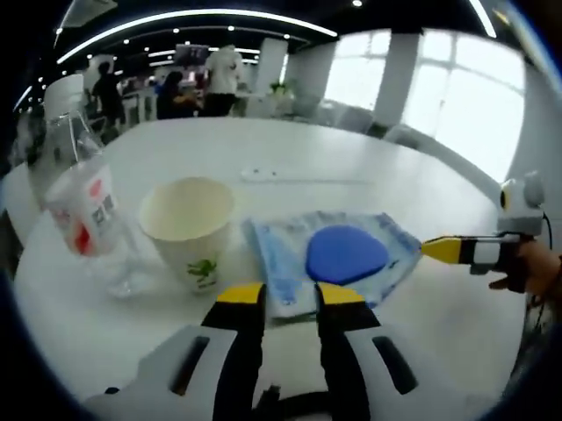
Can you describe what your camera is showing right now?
I see a white table with a clear bottle, a pale cup and a blue rounded object on a light blue packet or cloth, with gripper jaws in front and people in a bright room behind.

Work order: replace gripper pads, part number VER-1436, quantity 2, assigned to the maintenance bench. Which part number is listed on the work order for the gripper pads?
VER-1436

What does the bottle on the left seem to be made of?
Clear plastic

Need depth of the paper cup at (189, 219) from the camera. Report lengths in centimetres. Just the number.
10.7

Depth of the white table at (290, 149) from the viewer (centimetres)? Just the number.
48.4

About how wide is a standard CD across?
A standard CD is about 12 centimetres across.

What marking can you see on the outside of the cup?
There is a small green plant-like design near the bottom of the cup.

